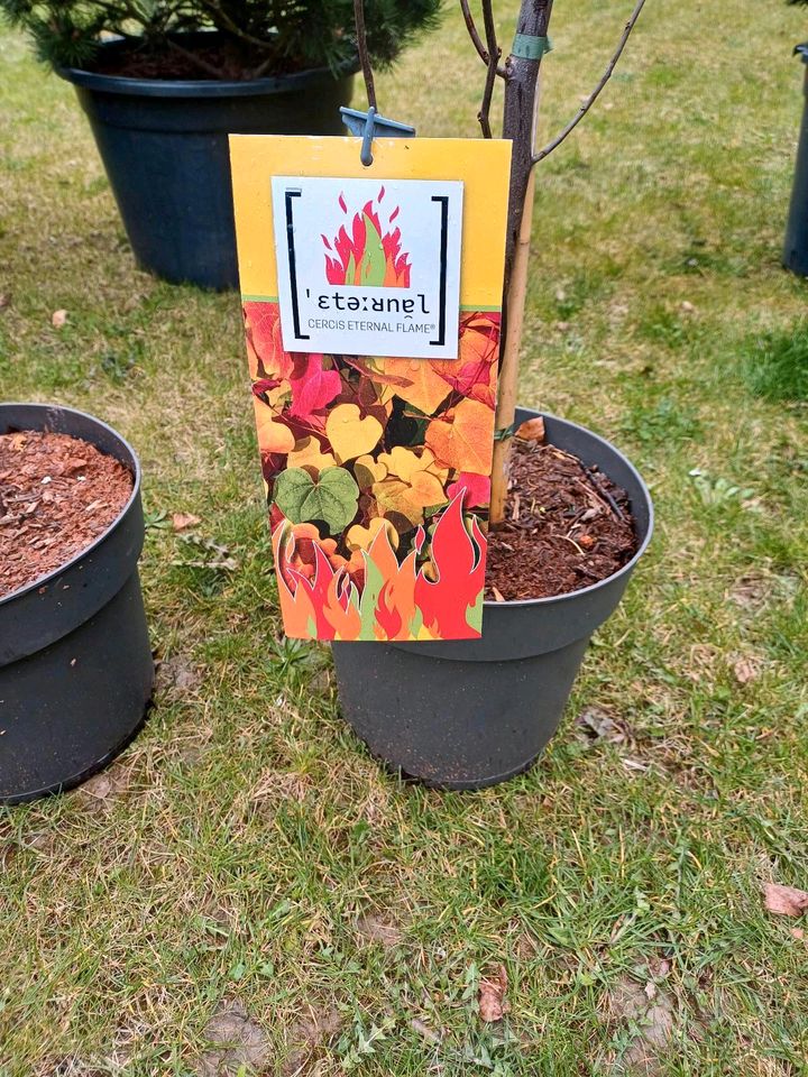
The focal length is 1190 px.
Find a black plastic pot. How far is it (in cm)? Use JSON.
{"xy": [494, 671], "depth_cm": 83.0}
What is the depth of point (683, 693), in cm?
102.2
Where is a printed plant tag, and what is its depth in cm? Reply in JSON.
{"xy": [374, 373], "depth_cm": 69.6}
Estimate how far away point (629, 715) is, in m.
1.006
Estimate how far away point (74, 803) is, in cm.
91.6
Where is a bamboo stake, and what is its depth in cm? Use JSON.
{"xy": [510, 360], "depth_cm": 79.4}
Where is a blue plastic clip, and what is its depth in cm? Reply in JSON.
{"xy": [373, 129], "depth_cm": 64.0}
